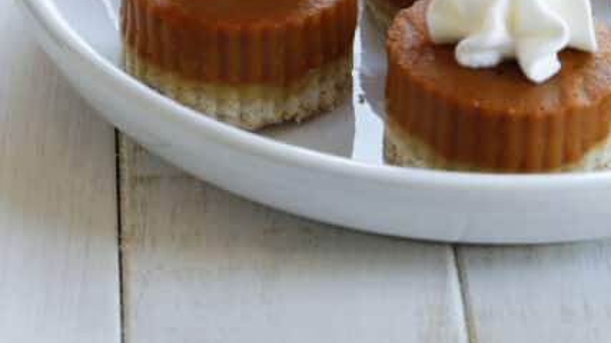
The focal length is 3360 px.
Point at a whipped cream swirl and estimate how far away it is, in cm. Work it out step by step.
Pixel: (512, 17)
Endpoints: (428, 13), (593, 20)
Size in pixels = sqrt((593 - 428)^2 + (20 - 13)^2) = 165 px
Real size: about 3.8 cm
Depth = focal length * real size / size in pixels = 3360 * 3.8 / 165 = 77.4 cm
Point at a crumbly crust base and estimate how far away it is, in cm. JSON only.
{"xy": [428, 159], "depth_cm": 76.8}
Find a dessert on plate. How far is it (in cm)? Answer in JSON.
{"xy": [239, 6], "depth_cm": 78.9}
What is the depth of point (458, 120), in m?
0.76
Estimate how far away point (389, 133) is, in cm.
78.2
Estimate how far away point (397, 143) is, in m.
0.78
